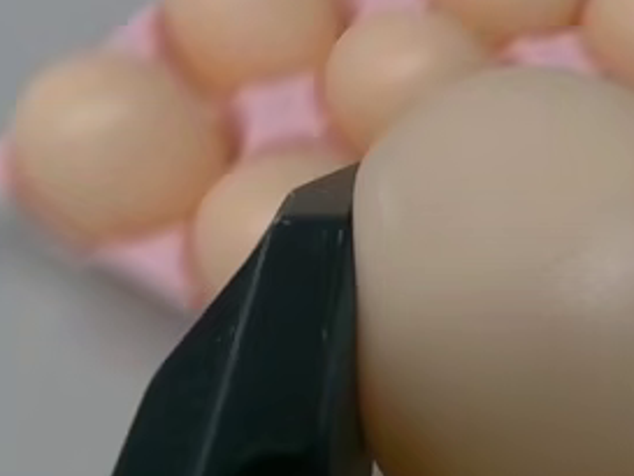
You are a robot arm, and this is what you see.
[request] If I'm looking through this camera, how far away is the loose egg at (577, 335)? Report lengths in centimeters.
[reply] It's about 7 cm away.
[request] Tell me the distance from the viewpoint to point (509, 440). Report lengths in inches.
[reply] The depth is 3 in.
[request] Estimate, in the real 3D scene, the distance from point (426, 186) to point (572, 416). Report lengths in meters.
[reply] Around 0.02 m, point to point.
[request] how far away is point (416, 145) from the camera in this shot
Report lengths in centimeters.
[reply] Somewhere near 8 cm.
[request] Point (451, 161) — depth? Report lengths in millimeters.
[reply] Around 74 mm.
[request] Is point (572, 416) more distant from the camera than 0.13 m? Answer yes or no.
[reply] no
